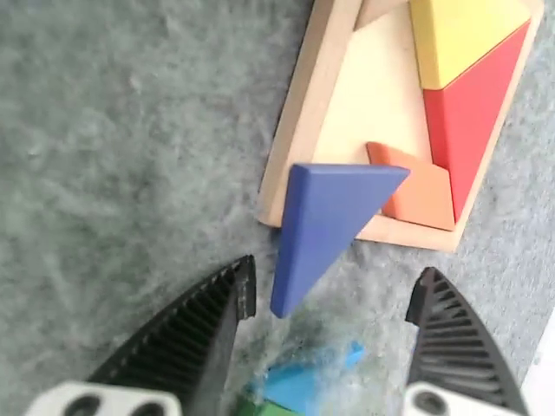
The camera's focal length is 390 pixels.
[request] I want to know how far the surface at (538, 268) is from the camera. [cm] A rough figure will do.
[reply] 32
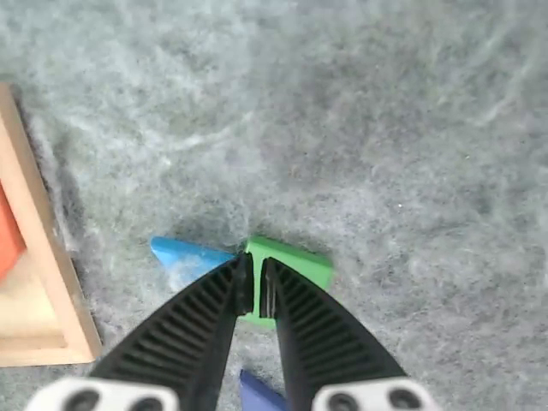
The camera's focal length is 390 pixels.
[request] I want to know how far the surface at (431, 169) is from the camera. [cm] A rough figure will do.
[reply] 14
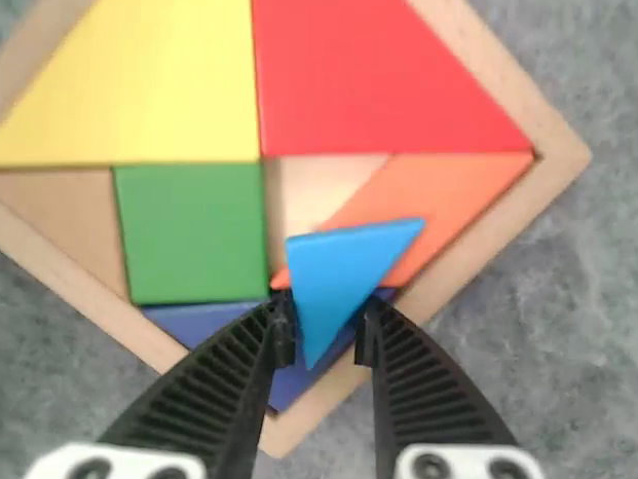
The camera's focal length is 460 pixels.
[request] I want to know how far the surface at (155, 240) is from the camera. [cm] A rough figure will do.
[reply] 12
